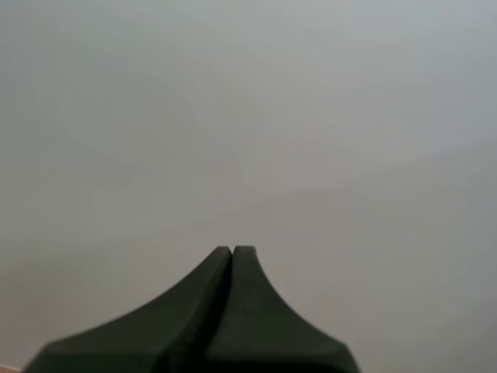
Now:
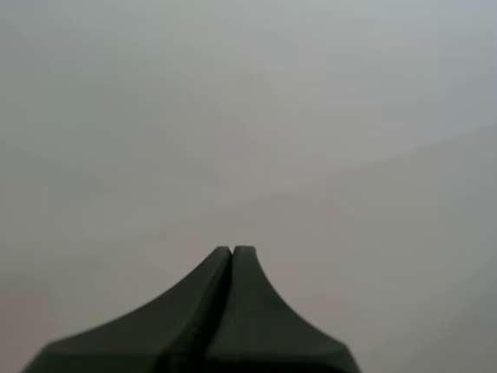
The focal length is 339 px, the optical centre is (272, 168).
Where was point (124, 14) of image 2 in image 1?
[156, 4]
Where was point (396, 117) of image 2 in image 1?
[434, 117]
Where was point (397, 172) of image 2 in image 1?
[431, 176]
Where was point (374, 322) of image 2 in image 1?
[399, 330]
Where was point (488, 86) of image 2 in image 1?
out of view
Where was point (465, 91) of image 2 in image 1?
out of view
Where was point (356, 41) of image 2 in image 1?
[395, 36]
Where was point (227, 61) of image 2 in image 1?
[259, 54]
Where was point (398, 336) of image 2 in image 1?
[423, 346]
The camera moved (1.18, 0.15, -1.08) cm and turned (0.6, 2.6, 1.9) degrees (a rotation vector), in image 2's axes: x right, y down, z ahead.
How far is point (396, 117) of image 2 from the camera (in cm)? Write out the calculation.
Match in image 1: (434, 117)
Lens distortion: small
Corrected for the turn = (434, 117) rotated by (-0.6, -2.6, -1.9) degrees = (414, 117)
Shift in x = 414 − 396 = 18 px
Pixels from centre = 414 − 272 = 142 px
Depth = (focal length × move right − pixels from centre × move ahead) ÷ shift = (339 × 1.18 − 142 × (-1.08)) ÷ 18 = (400.02 − (-153.36)) ÷ 18 = 553.38 ÷ 18 = 30.7 cm
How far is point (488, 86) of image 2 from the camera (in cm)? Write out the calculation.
Match in image 1: out of view, so can't triangulate
Depth ≈ 30.9 cm
